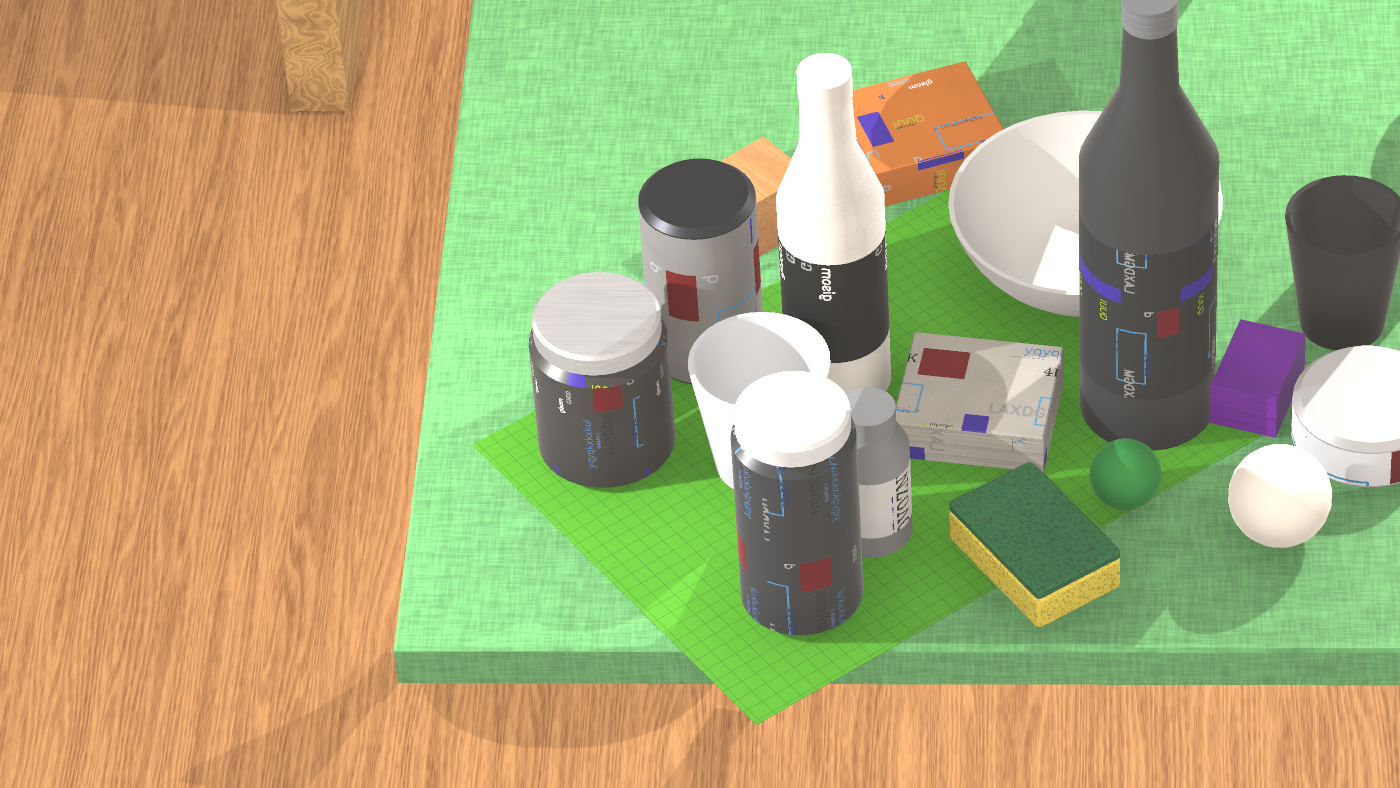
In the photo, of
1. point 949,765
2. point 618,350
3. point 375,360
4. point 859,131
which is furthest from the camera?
point 375,360

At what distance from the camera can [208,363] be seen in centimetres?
419.5

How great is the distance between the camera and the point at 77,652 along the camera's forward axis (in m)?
3.99

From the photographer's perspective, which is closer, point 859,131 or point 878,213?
point 878,213

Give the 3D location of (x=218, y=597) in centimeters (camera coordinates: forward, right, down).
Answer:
(401.9, -34.8, 14.7)

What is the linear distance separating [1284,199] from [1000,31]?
0.23 metres

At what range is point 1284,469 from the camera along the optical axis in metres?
3.02

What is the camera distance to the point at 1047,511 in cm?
304.8

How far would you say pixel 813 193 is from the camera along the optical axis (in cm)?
304.8

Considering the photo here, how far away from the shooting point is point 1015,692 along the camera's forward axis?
154.05 inches

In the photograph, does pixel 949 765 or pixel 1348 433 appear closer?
pixel 1348 433

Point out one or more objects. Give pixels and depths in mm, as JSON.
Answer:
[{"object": "bottle", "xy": [881, 472], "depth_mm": 3025}, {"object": "jar", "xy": [797, 503], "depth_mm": 2951}]

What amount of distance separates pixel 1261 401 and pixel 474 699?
0.98 m

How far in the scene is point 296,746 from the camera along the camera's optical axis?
391.1 cm

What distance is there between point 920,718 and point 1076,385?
77.9 centimetres

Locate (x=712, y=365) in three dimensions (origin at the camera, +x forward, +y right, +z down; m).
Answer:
(3.103, 0.007, -0.016)

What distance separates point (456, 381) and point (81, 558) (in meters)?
0.93

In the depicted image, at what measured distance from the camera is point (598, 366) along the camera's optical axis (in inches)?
120.06
